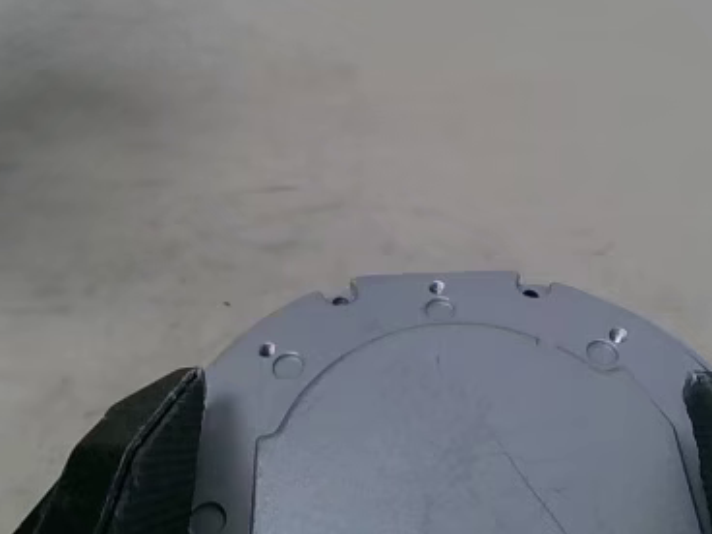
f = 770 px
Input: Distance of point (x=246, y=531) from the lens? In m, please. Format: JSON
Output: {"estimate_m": 0.093}
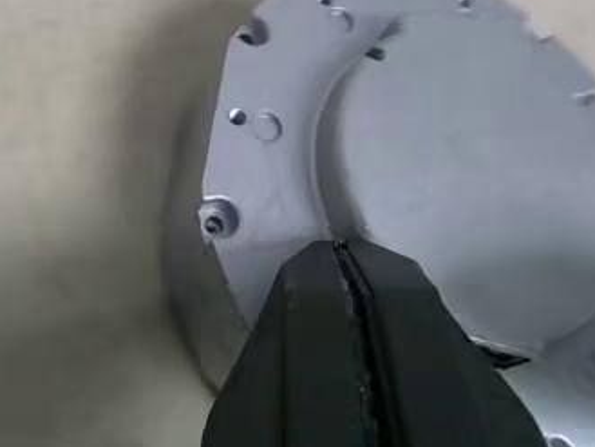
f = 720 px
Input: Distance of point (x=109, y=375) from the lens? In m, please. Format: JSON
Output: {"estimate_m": 0.112}
